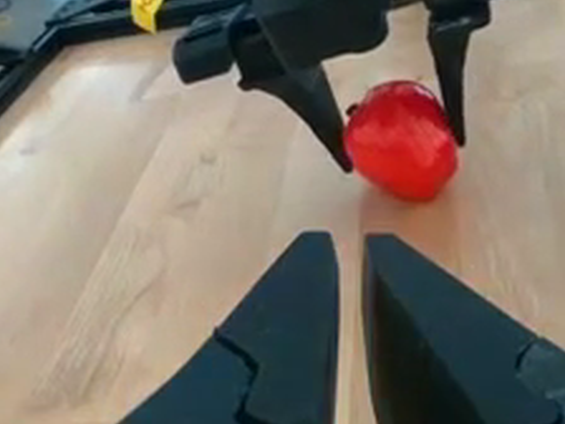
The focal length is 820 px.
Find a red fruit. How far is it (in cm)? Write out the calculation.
Location: (399, 127)
Edges: (363, 101), (445, 183)
Apparent span = √((445 − 363)² + (183 − 101)²) = 116 px
Real span ≈ 5.9 cm
Depth = focal length × real span / apparent span = 820 × 5.9 / 116 = 41.7 cm
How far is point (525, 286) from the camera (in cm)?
35.1
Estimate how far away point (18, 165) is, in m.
0.583
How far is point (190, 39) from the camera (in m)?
0.414
